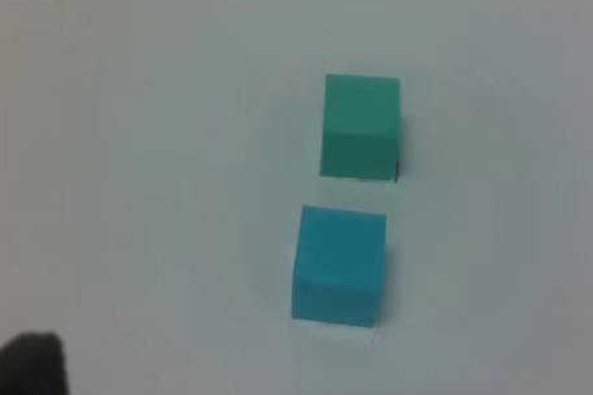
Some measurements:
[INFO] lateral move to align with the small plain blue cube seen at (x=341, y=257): 2.1 centimetres right
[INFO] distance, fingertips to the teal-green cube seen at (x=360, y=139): 29.3 centimetres
